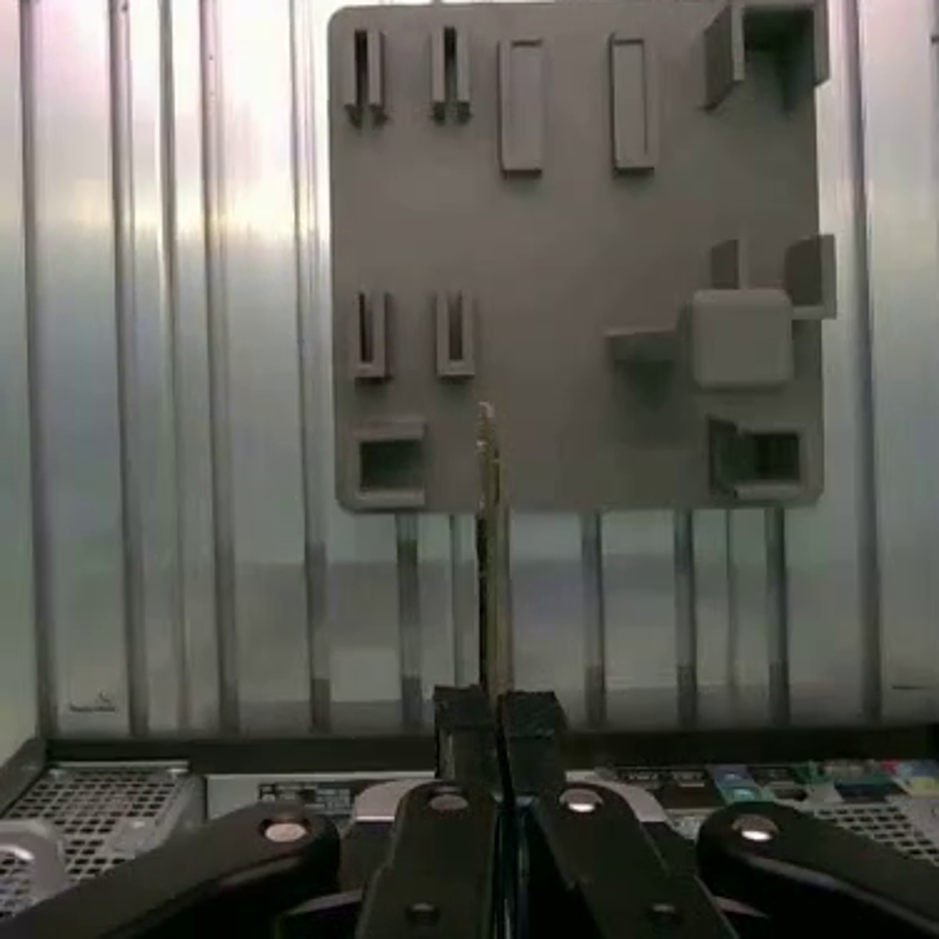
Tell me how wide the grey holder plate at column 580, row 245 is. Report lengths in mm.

201 mm.

